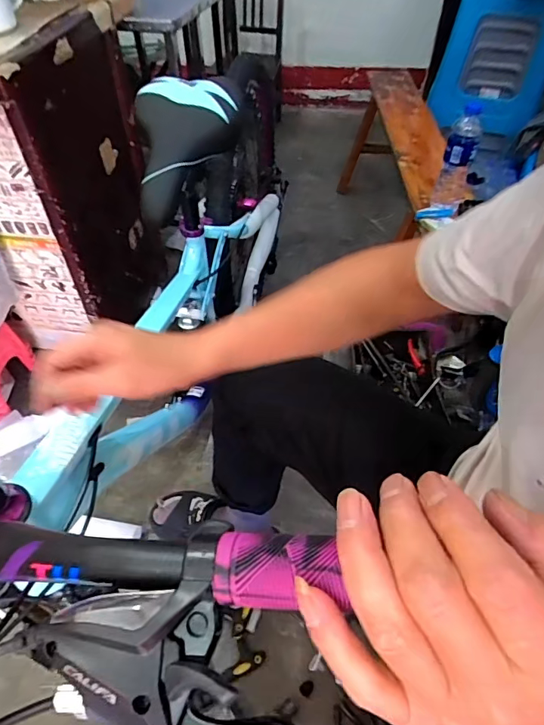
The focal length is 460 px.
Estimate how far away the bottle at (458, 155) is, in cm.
102.5
